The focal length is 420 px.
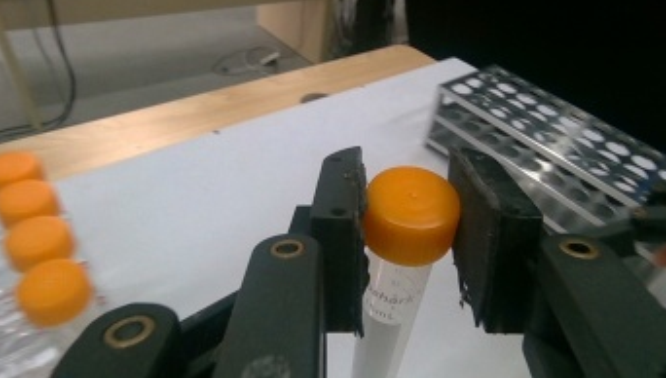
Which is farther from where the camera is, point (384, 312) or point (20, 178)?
point (20, 178)

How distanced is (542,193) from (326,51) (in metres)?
1.706

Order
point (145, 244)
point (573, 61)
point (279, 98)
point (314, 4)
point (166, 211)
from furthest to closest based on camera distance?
point (314, 4) > point (573, 61) > point (279, 98) > point (166, 211) > point (145, 244)

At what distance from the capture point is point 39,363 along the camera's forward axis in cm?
18.1

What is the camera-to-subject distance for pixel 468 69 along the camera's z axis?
0.610m

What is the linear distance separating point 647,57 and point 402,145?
0.792 meters

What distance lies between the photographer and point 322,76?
1.901ft

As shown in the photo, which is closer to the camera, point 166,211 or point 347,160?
point 347,160

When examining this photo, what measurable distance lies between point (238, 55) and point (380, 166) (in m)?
1.795

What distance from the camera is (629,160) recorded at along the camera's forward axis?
13.43 inches

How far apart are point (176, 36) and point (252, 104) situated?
6.047ft

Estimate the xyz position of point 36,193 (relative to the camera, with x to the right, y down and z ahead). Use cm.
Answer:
(-12.0, 0.2, 17.9)

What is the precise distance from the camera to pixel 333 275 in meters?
0.082

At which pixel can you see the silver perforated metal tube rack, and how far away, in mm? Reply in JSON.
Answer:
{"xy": [573, 143], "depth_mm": 353}

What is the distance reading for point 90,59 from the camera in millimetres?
1839

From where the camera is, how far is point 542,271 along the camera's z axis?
70mm

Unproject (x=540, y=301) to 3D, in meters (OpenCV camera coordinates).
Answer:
(0.036, 0.020, 0.072)

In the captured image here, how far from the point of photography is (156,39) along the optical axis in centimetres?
204.9
